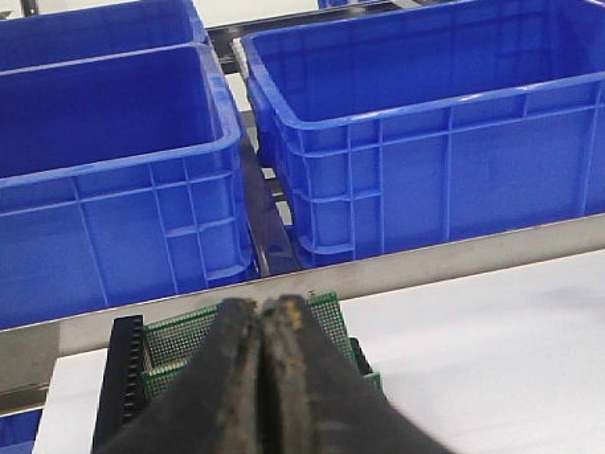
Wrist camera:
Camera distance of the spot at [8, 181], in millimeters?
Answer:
514 millimeters.
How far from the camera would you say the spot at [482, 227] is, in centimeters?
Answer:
65.0 centimeters.
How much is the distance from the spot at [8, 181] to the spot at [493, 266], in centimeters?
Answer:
45.4 centimeters.
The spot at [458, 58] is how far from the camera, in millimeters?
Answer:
878 millimeters.
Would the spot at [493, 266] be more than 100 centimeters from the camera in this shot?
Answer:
No.
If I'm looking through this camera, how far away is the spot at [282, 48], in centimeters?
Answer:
81.8 centimeters.
